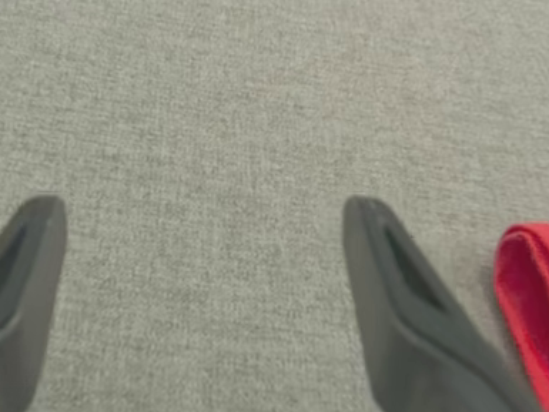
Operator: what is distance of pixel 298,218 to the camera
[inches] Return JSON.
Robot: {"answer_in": 7}
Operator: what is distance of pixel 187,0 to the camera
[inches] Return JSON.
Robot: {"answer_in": 9}
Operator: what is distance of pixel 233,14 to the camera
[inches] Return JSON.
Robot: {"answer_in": 9}
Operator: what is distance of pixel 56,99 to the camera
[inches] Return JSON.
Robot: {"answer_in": 7}
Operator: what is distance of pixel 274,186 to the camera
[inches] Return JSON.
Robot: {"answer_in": 7}
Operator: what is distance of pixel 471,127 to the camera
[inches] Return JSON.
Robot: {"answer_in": 9}
